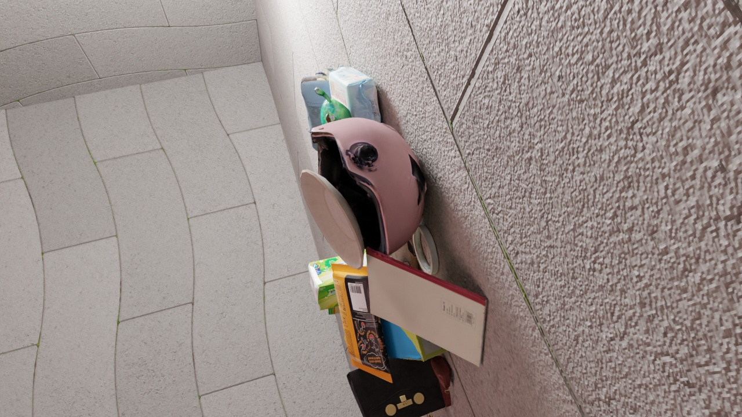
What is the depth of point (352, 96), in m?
1.032
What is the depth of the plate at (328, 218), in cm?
88.6
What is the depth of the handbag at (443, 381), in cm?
104.1
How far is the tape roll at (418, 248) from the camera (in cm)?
95.1
